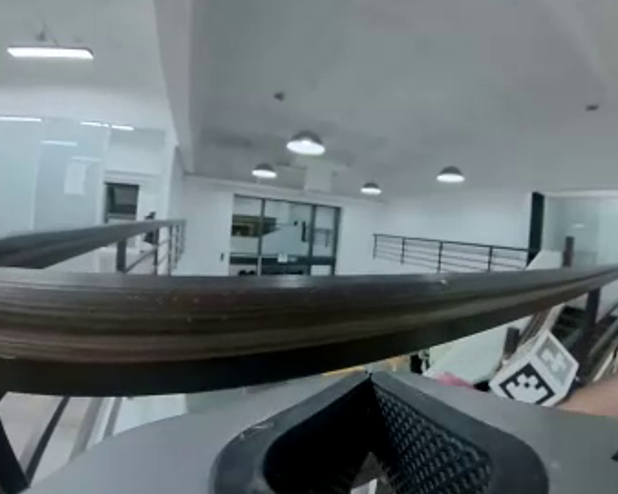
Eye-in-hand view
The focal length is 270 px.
The range from the camera to the spot at (498, 222) is 5.6 m.
The camera's distance to the spot at (319, 242) comes out to 9.6 m.
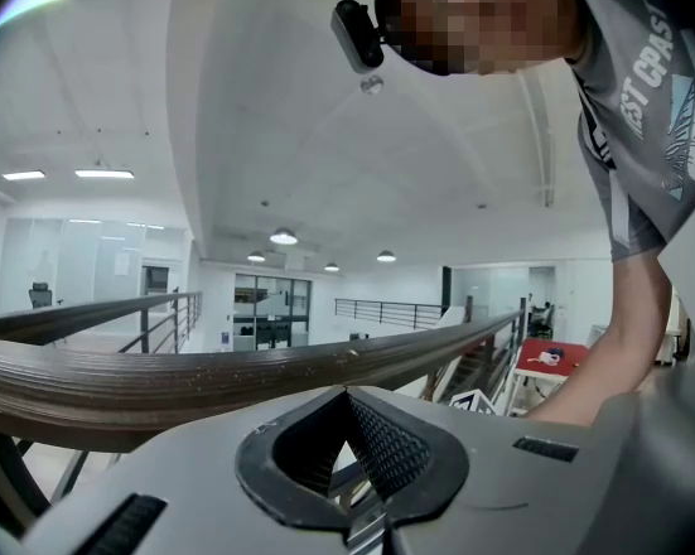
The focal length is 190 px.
The range from the camera to the spot at (299, 322) is 9.1 m.
The camera's distance to the spot at (191, 249) comes out to 3.7 m.
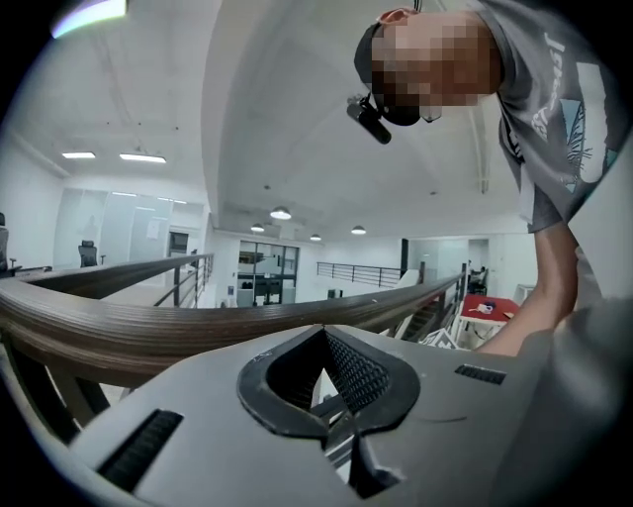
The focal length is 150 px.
The range from the camera to the spot at (228, 270) is 6.9 m.
The camera's distance to the spot at (186, 248) comes out to 5.8 m.
